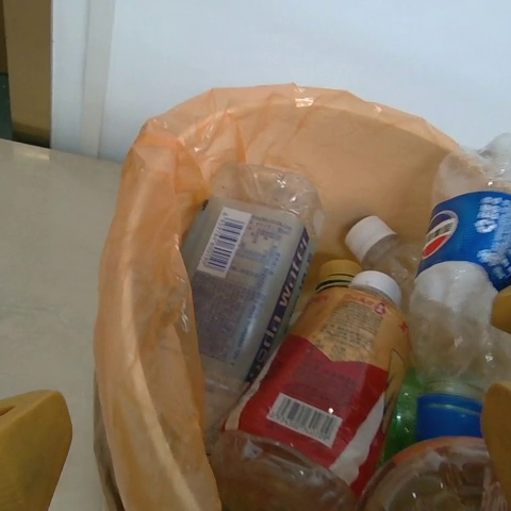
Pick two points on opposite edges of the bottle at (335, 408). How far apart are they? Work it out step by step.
True span ≈ 5.3 cm
Edge pixels: (265, 368), (385, 437)
Apparent span = √((385 - 265)² + (437 - 368)²) = 138 px
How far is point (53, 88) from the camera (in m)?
0.518
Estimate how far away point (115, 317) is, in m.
0.104
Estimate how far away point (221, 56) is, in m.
0.512
